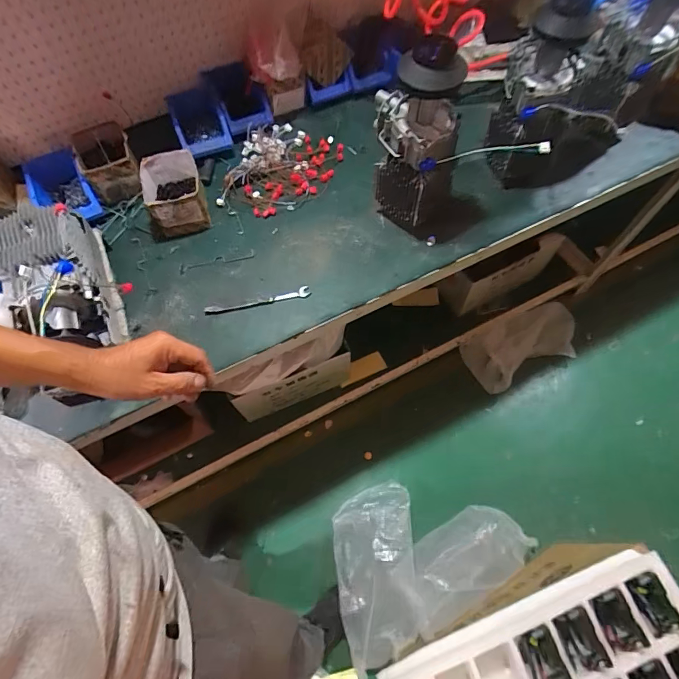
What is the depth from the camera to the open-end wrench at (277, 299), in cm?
79.8
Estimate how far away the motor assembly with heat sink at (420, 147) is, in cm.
74.2
